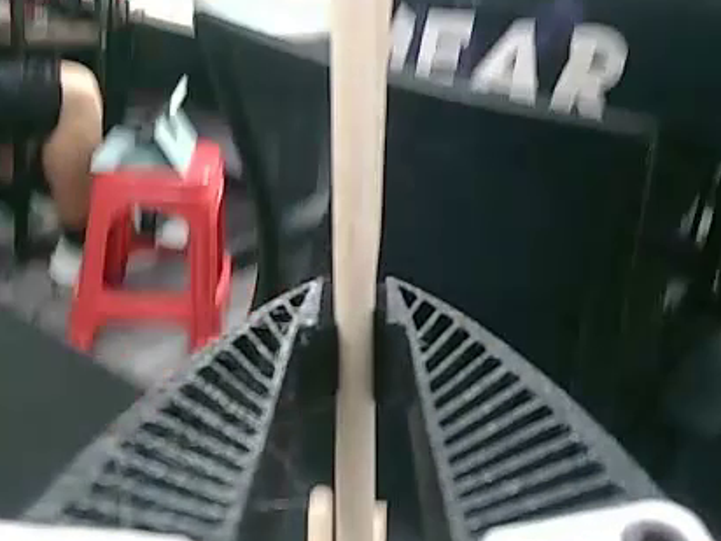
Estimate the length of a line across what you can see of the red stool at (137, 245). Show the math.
Physical span ≈ 27.1 cm
Edges: (86, 245), (223, 245)
Apparent span = 223 - 86 = 137 px
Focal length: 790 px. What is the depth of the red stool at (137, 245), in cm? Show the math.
Depth = focal length × physical span / apparent span = 790 × 27.1 / 137 = 156.3 cm
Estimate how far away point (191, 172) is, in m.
1.664
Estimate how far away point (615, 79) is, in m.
0.654
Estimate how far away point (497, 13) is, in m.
0.675
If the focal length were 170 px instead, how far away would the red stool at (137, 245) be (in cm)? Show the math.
Depth = focal length × physical span / apparent span = 170 × 27.1 / 137 = 33.6 cm
